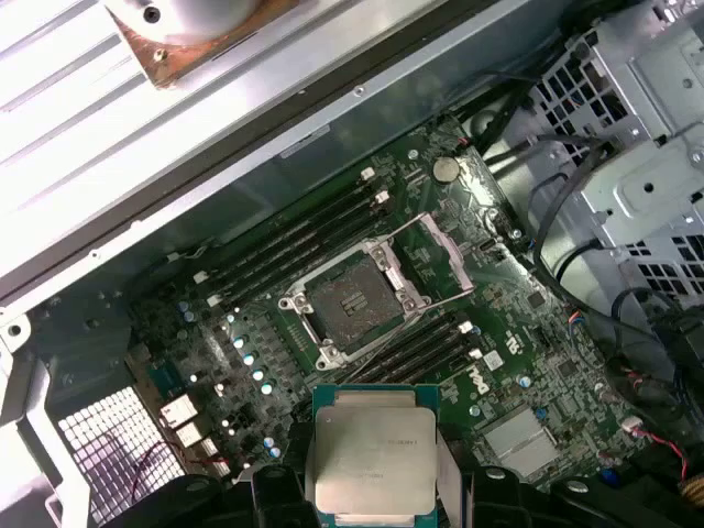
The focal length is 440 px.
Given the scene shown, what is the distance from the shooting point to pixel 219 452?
327 millimetres

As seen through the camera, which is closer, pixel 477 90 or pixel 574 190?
pixel 574 190

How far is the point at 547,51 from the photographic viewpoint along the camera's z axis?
325mm

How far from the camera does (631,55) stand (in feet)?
0.843

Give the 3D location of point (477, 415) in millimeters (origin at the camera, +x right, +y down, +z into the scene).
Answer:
(100, 114, 338)

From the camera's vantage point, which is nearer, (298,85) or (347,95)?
(347,95)

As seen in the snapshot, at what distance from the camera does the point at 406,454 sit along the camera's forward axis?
0.498 feet

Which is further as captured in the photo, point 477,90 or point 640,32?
point 477,90

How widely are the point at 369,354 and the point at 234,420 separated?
0.384 feet

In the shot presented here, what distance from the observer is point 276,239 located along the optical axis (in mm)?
339

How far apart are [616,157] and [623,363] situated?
0.559 ft

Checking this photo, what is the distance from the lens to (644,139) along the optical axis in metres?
0.261

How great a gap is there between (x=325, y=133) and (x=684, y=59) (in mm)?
218

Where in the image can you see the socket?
(352, 296)

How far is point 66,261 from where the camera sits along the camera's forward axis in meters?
0.192

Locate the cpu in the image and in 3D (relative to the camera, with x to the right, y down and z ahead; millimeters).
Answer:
(373, 452), at (8, 64, 152)

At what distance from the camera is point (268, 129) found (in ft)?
0.620

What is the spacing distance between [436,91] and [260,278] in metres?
0.184

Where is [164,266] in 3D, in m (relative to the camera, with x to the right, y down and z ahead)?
(-0.129, -0.001, 0.303)
